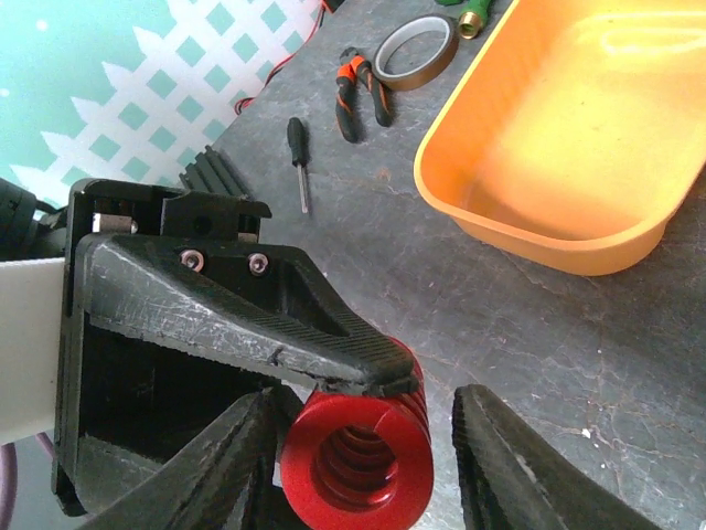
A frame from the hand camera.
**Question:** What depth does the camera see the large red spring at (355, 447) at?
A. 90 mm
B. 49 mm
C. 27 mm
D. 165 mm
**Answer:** A.

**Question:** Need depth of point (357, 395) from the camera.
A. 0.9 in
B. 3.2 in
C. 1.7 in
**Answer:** B.

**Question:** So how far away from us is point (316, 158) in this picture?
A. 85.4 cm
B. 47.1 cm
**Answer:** B.

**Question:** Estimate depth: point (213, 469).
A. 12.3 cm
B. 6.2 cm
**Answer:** B.

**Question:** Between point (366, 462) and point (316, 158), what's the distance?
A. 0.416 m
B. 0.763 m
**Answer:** A.

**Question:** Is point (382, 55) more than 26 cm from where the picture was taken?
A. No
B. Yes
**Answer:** B.

